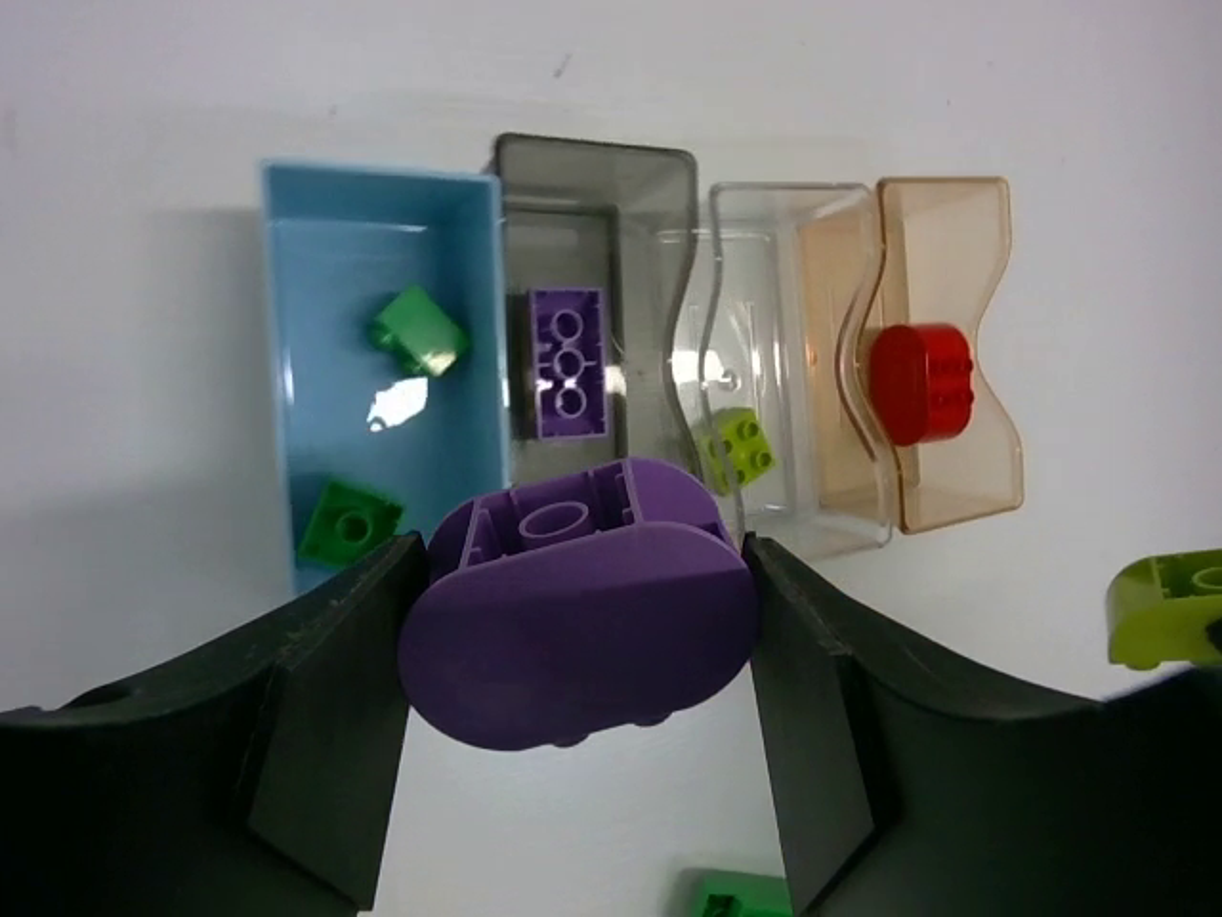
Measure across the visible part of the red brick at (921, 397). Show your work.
Actual size ≈ 5.9 cm
Edges: (918, 326), (924, 442)
Apparent size = √((924 - 918)² + (442 - 326)²) = 116 px
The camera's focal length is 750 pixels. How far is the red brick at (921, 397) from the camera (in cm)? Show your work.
Distance from the camera = focal length · actual size / apparent size = 750 · 5.9 / 116 = 38.1 cm
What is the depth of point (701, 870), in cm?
38.4
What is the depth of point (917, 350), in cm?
37.6
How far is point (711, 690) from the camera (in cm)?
12.7
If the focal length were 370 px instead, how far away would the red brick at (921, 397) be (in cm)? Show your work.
Distance from the camera = focal length · actual size / apparent size = 370 · 5.9 / 116 = 18.8 cm
